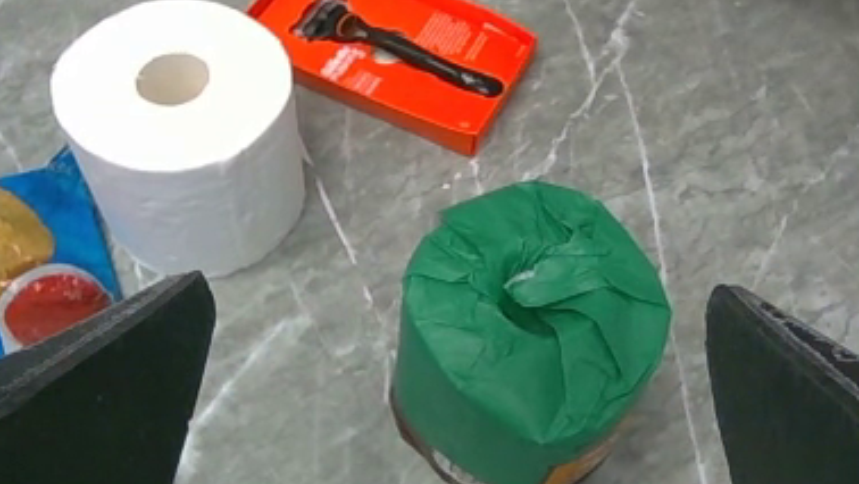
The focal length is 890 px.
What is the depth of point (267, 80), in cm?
43.2
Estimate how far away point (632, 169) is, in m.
0.554
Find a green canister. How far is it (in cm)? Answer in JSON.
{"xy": [530, 348], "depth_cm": 35.3}
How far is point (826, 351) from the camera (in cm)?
11.0
